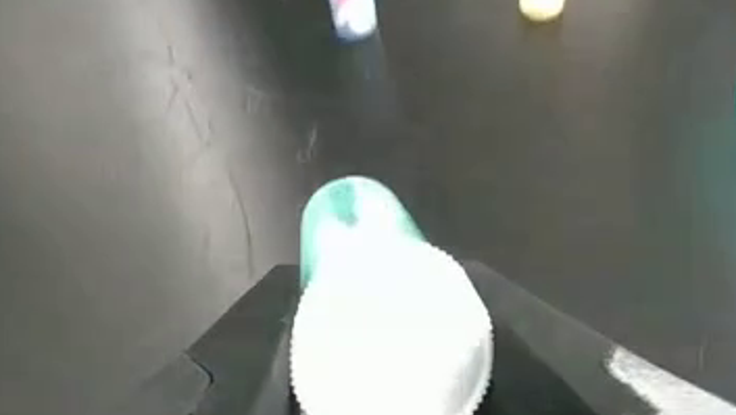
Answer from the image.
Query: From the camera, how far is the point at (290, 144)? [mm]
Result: 317
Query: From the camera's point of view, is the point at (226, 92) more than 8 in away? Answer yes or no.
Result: yes
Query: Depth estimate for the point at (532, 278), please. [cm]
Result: 27.3
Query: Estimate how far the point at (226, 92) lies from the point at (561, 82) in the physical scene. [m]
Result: 0.162
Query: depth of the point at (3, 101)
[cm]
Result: 35.2
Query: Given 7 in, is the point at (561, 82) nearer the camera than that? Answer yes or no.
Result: no
